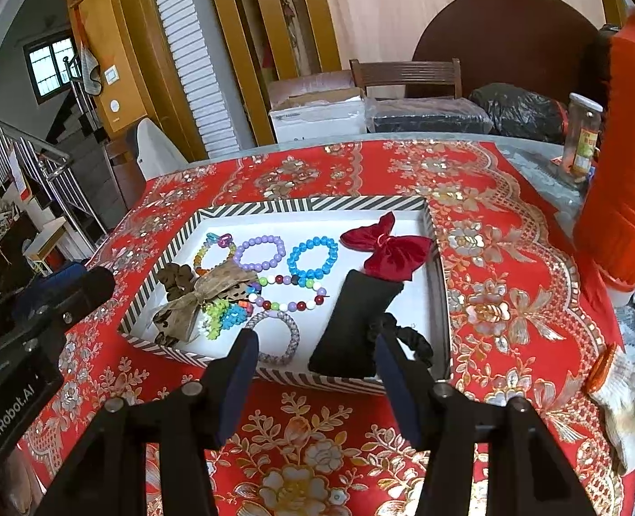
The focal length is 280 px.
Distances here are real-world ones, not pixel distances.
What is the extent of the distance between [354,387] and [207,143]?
130.6cm

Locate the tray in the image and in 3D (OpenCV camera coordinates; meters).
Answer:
[282, 205], at (-0.047, -0.070, 0.361)

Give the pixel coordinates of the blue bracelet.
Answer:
(312, 257)

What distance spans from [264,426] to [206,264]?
22.9cm

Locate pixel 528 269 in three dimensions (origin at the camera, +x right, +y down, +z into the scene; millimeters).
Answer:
(239, 11, 244)

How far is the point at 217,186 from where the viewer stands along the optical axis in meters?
0.535

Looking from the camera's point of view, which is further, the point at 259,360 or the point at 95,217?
the point at 95,217

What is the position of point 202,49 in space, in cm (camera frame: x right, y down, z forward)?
(-47.5, -87.3, 82.5)

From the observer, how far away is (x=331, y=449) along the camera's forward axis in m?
0.168

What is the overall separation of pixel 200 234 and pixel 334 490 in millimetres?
372

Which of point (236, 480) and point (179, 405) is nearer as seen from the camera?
point (179, 405)

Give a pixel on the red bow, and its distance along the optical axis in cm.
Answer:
(388, 250), 27.2 cm

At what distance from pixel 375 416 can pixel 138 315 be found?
0.278 m

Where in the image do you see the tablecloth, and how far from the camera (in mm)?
(498, 272), 253 mm

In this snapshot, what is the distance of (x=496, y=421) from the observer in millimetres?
60

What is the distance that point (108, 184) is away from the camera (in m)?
2.114

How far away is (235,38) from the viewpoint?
800mm

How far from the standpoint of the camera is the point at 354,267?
0.295m

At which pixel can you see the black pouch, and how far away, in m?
(355,322), 0.208 m

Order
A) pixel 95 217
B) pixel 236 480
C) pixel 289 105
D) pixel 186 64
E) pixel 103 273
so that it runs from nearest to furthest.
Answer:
pixel 103 273 < pixel 236 480 < pixel 289 105 < pixel 186 64 < pixel 95 217

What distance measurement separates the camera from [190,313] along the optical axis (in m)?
0.266

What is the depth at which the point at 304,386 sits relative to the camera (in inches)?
7.97
